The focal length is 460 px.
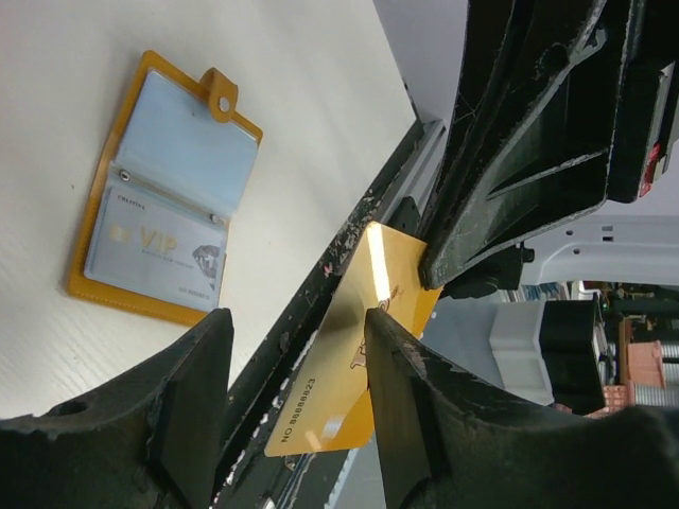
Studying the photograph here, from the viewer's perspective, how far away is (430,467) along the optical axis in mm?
70

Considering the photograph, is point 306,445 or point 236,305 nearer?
point 306,445

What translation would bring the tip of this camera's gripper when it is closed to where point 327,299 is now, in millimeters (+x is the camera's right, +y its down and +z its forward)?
(1, 23, 283)

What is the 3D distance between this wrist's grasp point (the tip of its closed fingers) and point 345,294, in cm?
1.7

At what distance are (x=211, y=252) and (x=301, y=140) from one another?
6.34 inches

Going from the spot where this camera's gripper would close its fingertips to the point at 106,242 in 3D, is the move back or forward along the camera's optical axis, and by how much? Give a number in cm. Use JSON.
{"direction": "forward", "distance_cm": 10.1}

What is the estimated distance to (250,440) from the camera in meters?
0.34

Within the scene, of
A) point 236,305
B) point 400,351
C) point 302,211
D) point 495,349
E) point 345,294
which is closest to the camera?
point 400,351

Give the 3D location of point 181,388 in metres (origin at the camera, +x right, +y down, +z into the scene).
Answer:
(-0.028, 0.024, 0.080)

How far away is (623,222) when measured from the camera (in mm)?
417

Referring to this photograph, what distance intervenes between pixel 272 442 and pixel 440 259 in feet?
0.28

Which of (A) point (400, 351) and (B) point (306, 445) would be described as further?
(B) point (306, 445)

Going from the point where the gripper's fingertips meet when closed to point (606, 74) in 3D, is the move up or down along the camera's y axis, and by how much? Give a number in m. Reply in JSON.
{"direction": "up", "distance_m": 0.078}

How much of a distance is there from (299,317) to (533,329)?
1.767ft

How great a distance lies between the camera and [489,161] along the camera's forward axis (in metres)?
0.15

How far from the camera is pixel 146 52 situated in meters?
0.27

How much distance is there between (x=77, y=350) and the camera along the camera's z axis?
23.8 cm

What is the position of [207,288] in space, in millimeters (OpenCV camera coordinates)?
(-90, 23, 305)

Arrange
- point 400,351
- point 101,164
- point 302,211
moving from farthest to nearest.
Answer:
point 302,211, point 101,164, point 400,351

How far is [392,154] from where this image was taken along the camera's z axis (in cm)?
57.9

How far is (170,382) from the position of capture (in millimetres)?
80

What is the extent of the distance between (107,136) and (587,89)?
24.6 cm

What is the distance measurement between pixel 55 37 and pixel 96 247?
0.12m

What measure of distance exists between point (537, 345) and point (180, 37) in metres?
0.70

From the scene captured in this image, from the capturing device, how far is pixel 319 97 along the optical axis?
0.45m

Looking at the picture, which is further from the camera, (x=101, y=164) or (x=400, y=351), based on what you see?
(x=101, y=164)

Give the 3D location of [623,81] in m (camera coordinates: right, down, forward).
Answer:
(0.094, -0.058, 0.159)
